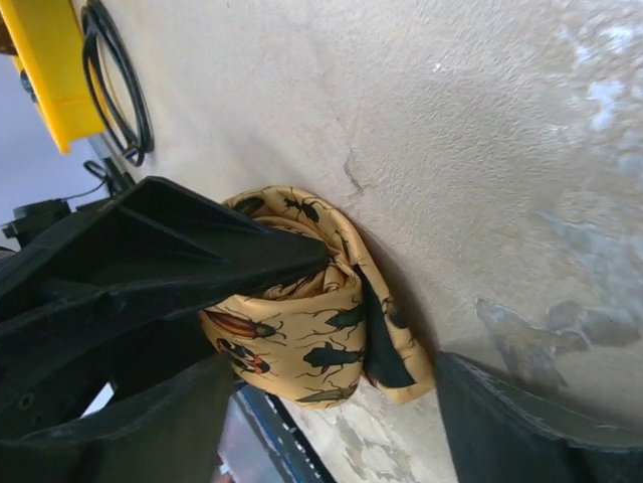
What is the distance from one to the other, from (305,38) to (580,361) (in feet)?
0.418

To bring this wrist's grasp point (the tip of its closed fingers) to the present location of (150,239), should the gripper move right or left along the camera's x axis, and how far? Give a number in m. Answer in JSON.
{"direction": "left", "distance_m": 0.068}

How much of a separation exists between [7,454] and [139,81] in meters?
0.360

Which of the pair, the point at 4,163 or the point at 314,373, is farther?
the point at 4,163

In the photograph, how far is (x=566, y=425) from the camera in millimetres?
78

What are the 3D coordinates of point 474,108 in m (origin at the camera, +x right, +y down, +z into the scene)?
(0.036, -0.032, 0.102)

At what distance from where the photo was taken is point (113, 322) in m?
0.137

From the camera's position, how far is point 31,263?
13.7cm

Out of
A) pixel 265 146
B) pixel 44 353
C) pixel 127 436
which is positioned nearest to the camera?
pixel 127 436

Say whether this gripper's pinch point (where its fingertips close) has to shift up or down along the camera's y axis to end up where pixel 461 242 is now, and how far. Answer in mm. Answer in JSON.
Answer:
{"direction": "up", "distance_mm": 38}

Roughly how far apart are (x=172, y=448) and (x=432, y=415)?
0.114m

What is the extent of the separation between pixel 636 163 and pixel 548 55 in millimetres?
27

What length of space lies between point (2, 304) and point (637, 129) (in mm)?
159

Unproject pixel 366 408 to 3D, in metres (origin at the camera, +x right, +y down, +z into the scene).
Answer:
(0.023, 0.085, 0.222)

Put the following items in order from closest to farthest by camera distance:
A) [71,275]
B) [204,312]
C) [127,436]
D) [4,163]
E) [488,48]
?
[127,436] < [488,48] < [71,275] < [204,312] < [4,163]

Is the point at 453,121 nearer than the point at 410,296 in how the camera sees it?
Yes

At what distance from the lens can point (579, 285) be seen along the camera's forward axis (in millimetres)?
96

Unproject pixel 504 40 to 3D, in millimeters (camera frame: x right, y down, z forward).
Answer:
(39, -42, 90)

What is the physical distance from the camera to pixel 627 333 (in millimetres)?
90

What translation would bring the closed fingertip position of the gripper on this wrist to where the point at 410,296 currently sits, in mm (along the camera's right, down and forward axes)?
(27, -19, 7)

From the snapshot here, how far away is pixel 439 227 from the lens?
0.127m

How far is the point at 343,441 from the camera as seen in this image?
0.273m

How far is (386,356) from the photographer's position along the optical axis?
16.0 centimetres

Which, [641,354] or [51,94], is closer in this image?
[641,354]

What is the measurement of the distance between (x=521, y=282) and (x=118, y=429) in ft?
0.312

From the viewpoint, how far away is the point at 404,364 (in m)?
0.154

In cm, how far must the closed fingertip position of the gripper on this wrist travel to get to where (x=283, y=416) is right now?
25.0
